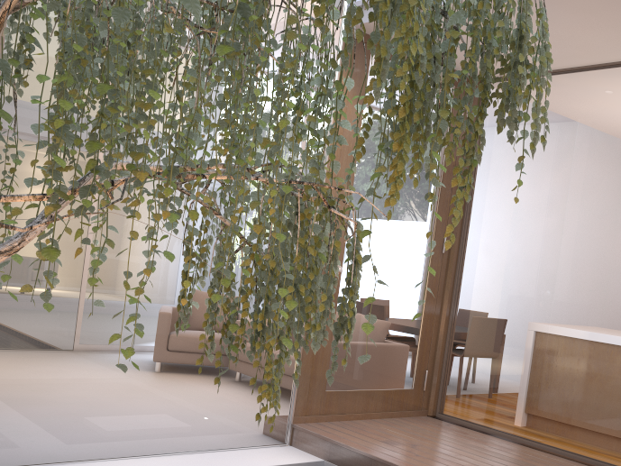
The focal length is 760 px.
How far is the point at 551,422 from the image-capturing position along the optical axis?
451cm

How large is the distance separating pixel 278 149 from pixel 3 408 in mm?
3182

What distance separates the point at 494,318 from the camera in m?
5.07

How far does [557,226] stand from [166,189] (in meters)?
3.68

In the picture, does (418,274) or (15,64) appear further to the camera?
(418,274)

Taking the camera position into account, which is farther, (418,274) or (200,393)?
(418,274)

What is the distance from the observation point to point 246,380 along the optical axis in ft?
15.5

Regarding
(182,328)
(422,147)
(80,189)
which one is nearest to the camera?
(80,189)

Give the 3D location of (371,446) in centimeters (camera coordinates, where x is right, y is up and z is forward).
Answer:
(33, -121, 436)

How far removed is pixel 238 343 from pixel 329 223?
543 mm

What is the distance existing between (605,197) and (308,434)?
2286mm

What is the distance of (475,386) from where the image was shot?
5136mm

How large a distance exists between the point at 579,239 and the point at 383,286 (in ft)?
4.48

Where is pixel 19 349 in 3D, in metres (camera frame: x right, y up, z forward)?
(-1.30, -0.57, 4.13)

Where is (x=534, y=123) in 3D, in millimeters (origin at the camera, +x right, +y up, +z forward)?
(527, 279, 1841)

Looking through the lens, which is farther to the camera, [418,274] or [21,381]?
[418,274]

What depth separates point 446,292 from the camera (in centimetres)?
544

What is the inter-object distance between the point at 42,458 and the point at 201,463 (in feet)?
2.34

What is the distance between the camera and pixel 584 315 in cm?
441

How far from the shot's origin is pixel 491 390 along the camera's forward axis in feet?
16.4

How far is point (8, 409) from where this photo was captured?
4.12 meters

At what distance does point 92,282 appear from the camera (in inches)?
70.6

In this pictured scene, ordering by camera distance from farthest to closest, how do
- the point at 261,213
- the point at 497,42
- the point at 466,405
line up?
the point at 466,405, the point at 261,213, the point at 497,42
